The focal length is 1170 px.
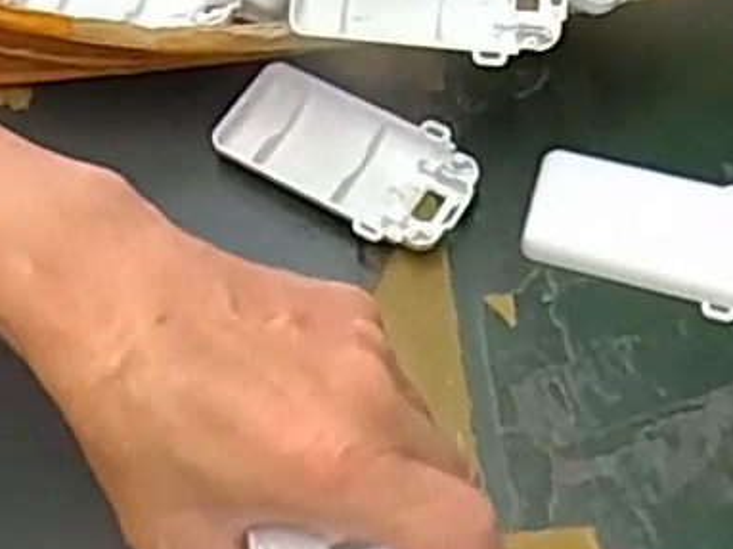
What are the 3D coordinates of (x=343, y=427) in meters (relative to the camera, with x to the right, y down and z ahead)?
(-0.006, 0.035, 0.279)

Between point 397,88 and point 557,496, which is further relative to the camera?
point 397,88

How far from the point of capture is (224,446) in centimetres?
28.2

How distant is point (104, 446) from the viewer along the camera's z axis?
28.9 centimetres

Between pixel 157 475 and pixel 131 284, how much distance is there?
47 mm

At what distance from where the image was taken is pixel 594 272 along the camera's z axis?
421 millimetres

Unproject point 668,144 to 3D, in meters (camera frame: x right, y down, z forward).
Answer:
(0.115, -0.050, 0.444)

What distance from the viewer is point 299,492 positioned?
0.28 meters

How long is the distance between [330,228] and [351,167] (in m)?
0.02

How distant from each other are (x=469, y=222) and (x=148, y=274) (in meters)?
0.17

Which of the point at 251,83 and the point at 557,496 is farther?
the point at 251,83

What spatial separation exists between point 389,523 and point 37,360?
94mm

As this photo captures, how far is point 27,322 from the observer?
11.31 inches

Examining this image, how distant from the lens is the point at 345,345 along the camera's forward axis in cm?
30.3

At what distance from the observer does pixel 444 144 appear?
0.43m

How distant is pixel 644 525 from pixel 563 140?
141mm

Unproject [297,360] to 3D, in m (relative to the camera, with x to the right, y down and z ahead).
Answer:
(-0.017, 0.021, 0.291)

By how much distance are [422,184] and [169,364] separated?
173 mm

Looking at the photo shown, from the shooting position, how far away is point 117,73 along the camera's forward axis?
17.98 inches

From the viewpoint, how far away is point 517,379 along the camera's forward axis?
0.41 m
